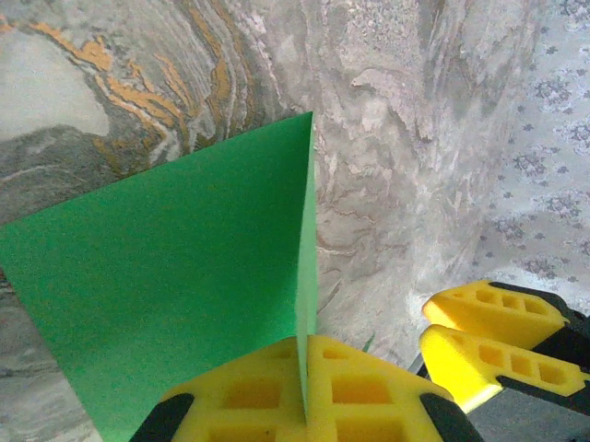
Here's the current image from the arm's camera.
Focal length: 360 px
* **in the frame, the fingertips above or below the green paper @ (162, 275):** Below
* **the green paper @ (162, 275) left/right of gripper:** Left
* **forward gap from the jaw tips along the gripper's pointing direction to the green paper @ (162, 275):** 0.007 m
